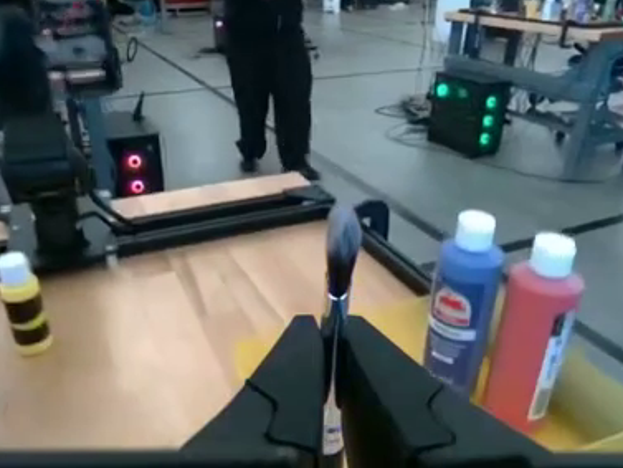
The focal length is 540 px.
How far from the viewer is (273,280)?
2.087ft

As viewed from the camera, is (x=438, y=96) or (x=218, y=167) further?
(x=438, y=96)

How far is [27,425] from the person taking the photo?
0.424m

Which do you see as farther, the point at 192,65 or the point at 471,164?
the point at 192,65

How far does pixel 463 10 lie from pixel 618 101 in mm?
1156

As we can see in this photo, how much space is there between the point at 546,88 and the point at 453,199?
40.66 inches

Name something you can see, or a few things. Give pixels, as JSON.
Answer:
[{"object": "thin dark brush", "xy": [336, 313]}]

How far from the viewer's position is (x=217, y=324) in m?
0.556

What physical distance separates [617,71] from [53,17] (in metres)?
3.780

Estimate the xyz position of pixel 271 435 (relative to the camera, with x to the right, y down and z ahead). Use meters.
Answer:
(-0.005, 0.023, 0.060)

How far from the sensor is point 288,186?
890mm

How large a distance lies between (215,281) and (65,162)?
0.215 meters

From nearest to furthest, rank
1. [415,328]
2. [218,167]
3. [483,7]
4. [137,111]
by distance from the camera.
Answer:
[415,328] → [137,111] → [218,167] → [483,7]

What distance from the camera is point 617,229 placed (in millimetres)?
2714

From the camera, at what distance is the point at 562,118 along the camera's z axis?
11.550 feet

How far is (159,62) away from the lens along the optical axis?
5922 millimetres

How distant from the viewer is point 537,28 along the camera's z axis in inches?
122.99

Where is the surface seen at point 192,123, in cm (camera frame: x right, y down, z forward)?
(-93.6, -86.4, 417.2)
